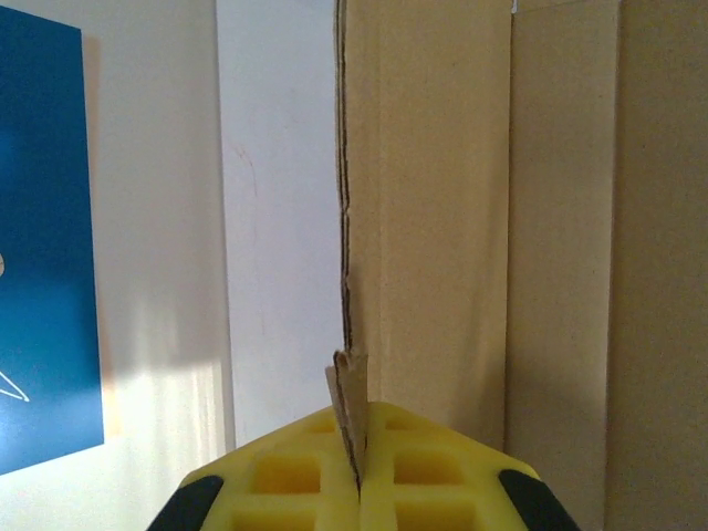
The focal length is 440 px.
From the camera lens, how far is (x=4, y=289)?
1.262 feet

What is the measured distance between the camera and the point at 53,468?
410 mm

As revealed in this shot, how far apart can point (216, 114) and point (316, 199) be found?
230mm

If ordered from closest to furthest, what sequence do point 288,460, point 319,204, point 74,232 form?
1. point 288,460
2. point 319,204
3. point 74,232

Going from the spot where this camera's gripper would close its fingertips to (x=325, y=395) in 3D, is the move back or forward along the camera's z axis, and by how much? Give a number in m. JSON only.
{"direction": "forward", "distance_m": 0.287}

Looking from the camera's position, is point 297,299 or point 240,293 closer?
point 297,299

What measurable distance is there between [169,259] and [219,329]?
0.102m

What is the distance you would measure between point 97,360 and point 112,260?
0.102 meters

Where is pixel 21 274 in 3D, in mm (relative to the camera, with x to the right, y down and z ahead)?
(-304, 9, 393)

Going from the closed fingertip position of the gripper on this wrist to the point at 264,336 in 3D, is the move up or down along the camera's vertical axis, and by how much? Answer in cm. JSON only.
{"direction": "down", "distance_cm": 3.9}

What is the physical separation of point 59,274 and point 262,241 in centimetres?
19.5

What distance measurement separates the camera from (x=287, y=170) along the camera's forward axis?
407 mm

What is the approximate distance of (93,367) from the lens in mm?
433

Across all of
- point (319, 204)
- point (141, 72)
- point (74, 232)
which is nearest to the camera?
point (319, 204)

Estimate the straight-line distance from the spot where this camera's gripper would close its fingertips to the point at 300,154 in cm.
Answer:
33.1

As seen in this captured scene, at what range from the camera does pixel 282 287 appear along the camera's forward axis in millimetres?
423

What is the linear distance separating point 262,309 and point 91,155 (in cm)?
23.0

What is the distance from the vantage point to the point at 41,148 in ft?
1.322

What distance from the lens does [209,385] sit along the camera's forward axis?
20.33 inches

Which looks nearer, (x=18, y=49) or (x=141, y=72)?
(x=18, y=49)

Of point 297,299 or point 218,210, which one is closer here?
point 297,299

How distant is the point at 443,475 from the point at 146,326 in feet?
1.521

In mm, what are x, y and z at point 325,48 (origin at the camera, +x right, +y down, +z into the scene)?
(-24, -181, 362)

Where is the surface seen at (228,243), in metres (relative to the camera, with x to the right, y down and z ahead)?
(-0.143, -0.024, 0.494)

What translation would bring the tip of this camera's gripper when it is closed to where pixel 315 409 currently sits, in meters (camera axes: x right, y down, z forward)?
(-0.037, 0.097, 0.301)

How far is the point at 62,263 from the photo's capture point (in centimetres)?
41.5

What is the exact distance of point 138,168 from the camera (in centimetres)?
46.3
